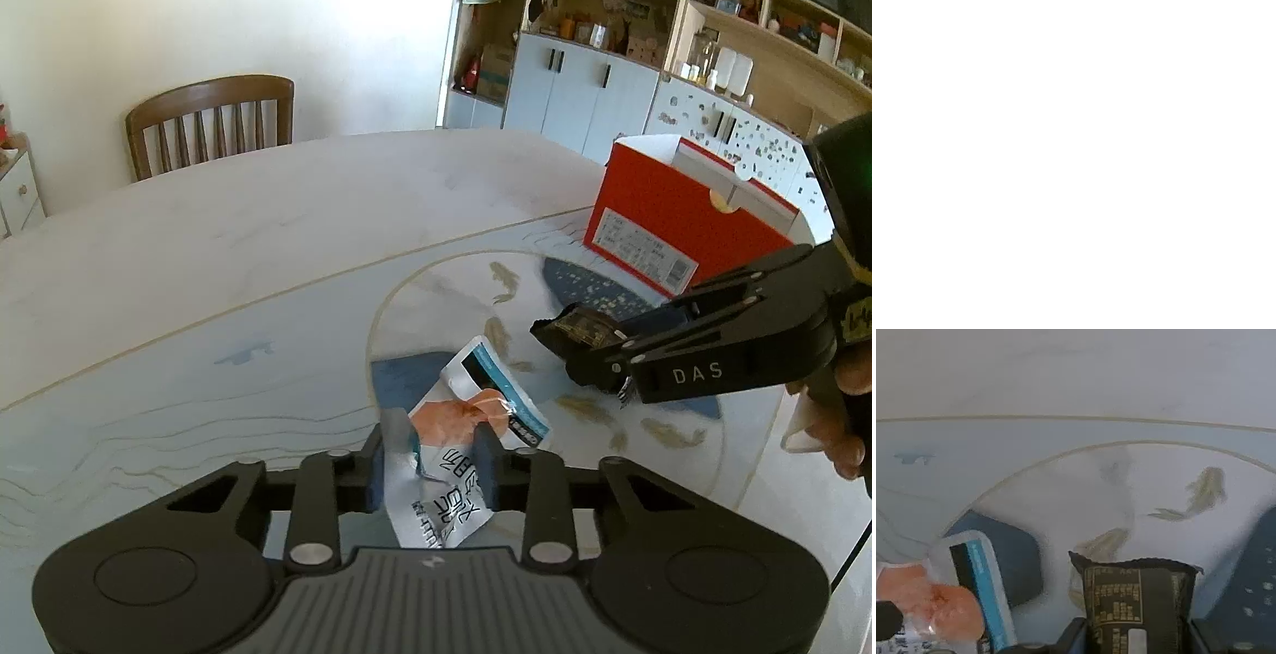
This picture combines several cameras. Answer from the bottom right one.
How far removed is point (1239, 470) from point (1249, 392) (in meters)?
0.081

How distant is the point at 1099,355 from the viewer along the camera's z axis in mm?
324

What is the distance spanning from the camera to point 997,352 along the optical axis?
347 mm

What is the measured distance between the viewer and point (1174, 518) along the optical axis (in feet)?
0.681

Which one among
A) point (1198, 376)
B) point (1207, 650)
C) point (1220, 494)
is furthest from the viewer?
point (1198, 376)

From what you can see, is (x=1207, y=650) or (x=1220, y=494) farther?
(x=1220, y=494)

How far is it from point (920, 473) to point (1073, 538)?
0.114 meters

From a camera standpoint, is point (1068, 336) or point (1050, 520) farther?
point (1068, 336)

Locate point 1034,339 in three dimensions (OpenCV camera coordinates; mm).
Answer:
(-39, -132, 357)

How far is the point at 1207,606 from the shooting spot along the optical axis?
173 millimetres

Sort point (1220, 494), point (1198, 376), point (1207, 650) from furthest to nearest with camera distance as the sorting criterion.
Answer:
point (1198, 376) → point (1220, 494) → point (1207, 650)

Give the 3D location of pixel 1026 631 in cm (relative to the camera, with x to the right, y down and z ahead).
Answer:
(-2.3, 5.9, 17.8)

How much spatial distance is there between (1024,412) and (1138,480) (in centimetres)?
10.0

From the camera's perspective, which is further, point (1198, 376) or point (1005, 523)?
point (1198, 376)

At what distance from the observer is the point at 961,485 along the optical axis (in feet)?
0.801

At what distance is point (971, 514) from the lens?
0.227 meters

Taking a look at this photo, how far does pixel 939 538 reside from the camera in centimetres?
21.9

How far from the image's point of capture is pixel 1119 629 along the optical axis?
123mm

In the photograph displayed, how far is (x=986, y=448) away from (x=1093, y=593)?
156 millimetres

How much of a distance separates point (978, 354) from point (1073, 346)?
8.2 cm

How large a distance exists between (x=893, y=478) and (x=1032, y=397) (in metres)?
0.109

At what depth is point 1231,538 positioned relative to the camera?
0.639 feet

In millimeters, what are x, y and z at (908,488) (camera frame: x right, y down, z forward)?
(-103, -4, 249)
